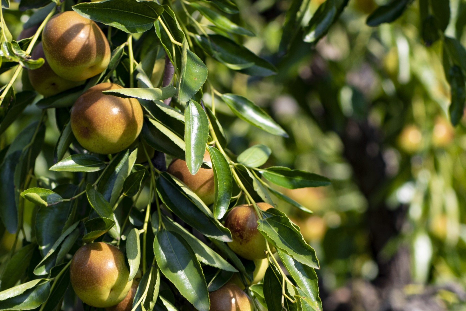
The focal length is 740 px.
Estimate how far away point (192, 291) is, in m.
0.353
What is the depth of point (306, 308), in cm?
34.2
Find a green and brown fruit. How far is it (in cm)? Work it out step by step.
Position in the image: (106, 119)
Edge pixels: (71, 109), (141, 130)
Apparent size = sqrt((141 - 71)^2 + (130 - 109)^2) = 73 px
Actual size: about 3.6 cm
Depth = focal length * actual size / apparent size = 740 * 3.6 / 73 = 36.5 cm
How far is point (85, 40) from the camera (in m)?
0.372
